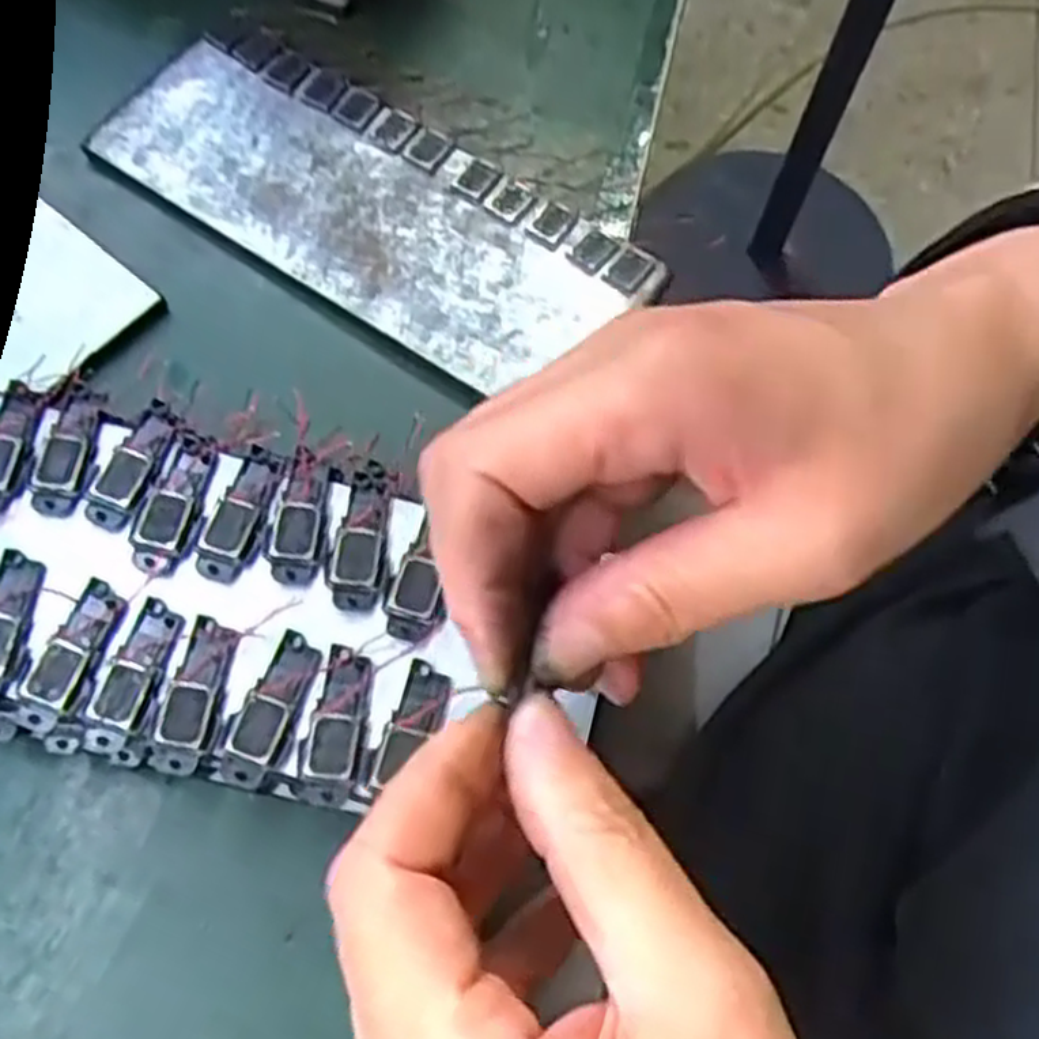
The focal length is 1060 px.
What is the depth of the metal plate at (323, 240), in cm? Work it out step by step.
Edges: (154, 79), (583, 339)
Real span ≈ 17.7 cm
Span in the image = √((583 - 154)² + (339 - 79)²) = 502 px
Depth = focal length · real span / span in the image = 1060 · 17.7 / 502 = 37.4 cm
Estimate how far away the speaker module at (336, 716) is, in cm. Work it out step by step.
Edges: (360, 655), (316, 805)
Real span ≈ 4.0 cm
Span in the image = √((360 - 316)² + (805 - 655)²) = 156 px
Depth = focal length · real span / span in the image = 1060 · 4.0 / 156 = 27.2 cm
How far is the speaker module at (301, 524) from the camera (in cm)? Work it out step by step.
Edges: (311, 451), (287, 585)
Real span ≈ 3.7 cm
Span in the image = √((311 - 287)² + (585 - 451)²) = 136 px
Depth = focal length · real span / span in the image = 1060 · 3.7 / 136 = 28.8 cm
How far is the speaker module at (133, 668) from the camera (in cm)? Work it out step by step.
Edges: (161, 601), (92, 753)
Real span ≈ 4.3 cm
Span in the image = √((161 - 92)² + (753 - 601)²) = 167 px
Depth = focal length · real span / span in the image = 1060 · 4.3 / 167 = 27.3 cm
